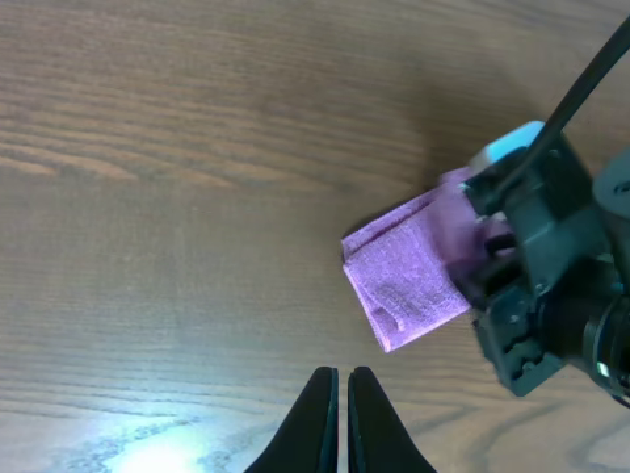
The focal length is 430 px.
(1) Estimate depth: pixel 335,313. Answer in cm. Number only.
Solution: 35.2
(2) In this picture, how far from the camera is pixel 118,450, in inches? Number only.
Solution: 12.4
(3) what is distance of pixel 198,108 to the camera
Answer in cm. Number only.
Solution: 36.6
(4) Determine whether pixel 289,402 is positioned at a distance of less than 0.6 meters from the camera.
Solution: yes
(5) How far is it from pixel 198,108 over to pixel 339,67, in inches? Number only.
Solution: 5.2
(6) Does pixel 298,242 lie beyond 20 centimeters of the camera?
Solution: yes
